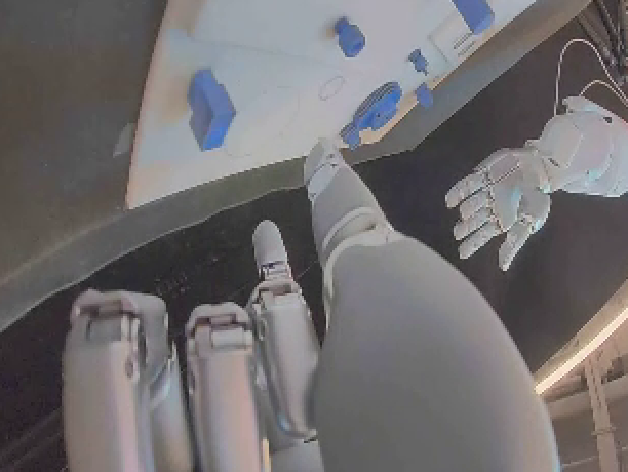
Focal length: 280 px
Prompt: How long is the blue block at (214,111)?
Response: Approx. 0.030 m

Prompt: depth from camera for the blue block at (214,111)
Response: Approx. 0.102 m

